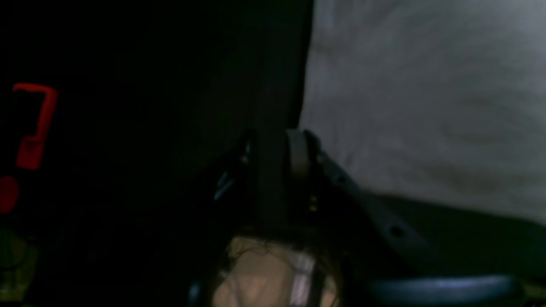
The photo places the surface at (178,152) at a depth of 6.7 in.
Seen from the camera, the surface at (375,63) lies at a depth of 8.2 in.
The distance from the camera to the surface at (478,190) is 8.1 in.
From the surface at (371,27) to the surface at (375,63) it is 1.4 in.
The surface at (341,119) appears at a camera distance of 7.6 in.
